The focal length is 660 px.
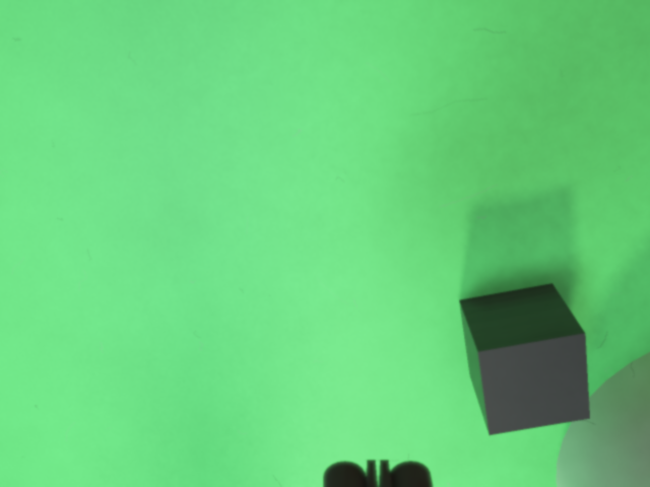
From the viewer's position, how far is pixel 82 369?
226mm

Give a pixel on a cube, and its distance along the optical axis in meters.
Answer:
[525, 359], 0.187 meters

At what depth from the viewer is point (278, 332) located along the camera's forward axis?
219mm

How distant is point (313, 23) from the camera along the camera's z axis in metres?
0.179

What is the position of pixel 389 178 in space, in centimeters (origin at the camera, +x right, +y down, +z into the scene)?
(1.9, -2.0, 19.7)

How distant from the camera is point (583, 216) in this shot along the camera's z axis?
0.201 m

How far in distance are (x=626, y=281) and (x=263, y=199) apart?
119 mm

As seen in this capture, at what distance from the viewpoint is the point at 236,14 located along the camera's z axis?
0.179 m

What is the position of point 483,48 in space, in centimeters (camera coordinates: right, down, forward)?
(4.4, -5.4, 18.1)

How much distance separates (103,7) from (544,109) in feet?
0.411

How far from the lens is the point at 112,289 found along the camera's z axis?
0.700 feet

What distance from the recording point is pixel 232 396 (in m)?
0.230

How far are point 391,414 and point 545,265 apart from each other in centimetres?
7.5

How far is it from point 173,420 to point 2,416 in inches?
2.31

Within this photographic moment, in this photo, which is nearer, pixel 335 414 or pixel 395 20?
pixel 395 20

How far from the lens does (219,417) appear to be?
0.234 meters
